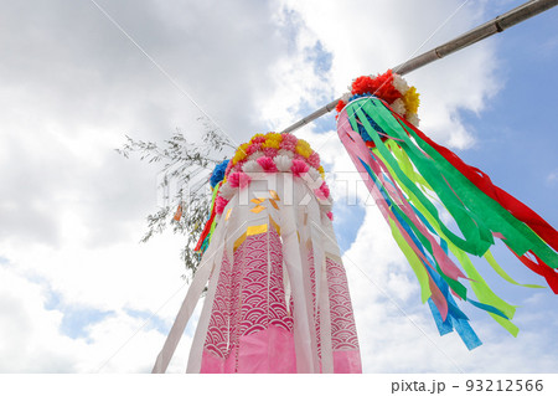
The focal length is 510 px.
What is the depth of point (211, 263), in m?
2.351
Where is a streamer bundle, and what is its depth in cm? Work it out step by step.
Location: (268, 270)
Edges: (265, 371), (275, 133)
Apparent size = √((275 - 265)² + (371 - 133)²) = 238 px
True size ≈ 108.0 cm
Distance = focal length · true size / apparent size = 510 · 108.0 / 238 = 231.4 cm
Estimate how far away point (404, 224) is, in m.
2.467
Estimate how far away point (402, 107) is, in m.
2.883
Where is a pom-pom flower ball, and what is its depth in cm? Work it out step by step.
Location: (386, 93)
Edges: (351, 85), (419, 101)
Apparent size = √((419 - 351)² + (101 - 85)²) = 70 px
True size ≈ 40.0 cm
Distance = focal length · true size / apparent size = 510 · 40.0 / 70 = 291.4 cm
